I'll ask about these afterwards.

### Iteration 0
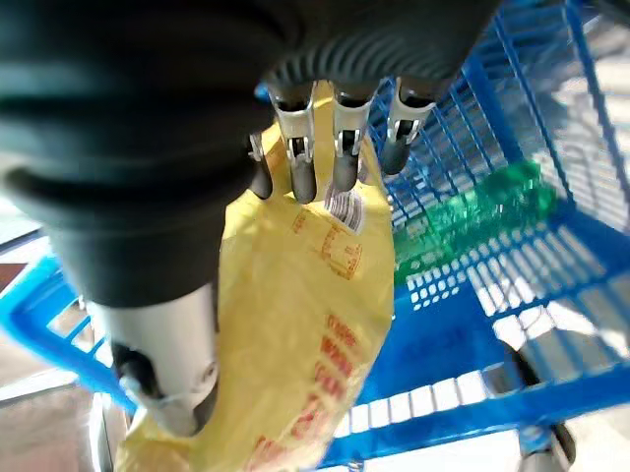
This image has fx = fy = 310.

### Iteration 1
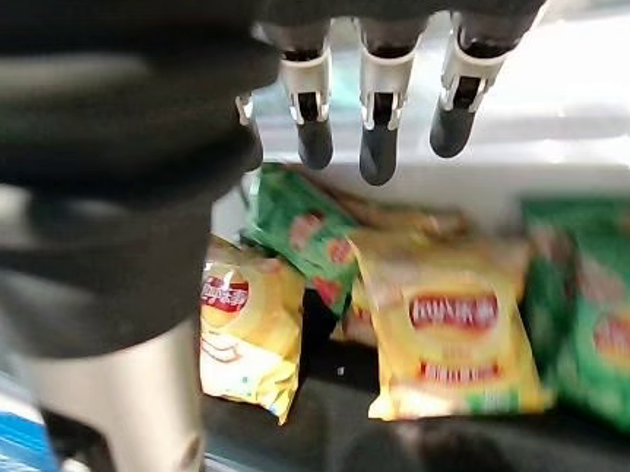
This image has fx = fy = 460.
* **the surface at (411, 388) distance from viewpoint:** 40.1 cm
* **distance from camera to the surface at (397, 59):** 15.0 cm
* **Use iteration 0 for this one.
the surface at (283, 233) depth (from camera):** 14.4 cm
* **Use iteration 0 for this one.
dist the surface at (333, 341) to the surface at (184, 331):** 8.1 cm
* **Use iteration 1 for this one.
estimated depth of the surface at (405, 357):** 40.4 cm
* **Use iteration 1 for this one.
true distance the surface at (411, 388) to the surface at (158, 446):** 35.9 cm
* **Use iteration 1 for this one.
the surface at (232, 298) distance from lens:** 49.4 cm
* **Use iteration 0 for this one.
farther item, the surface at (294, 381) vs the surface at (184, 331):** the surface at (294, 381)
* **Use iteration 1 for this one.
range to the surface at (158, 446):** 7.5 cm
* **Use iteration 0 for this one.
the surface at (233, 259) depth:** 12.5 cm
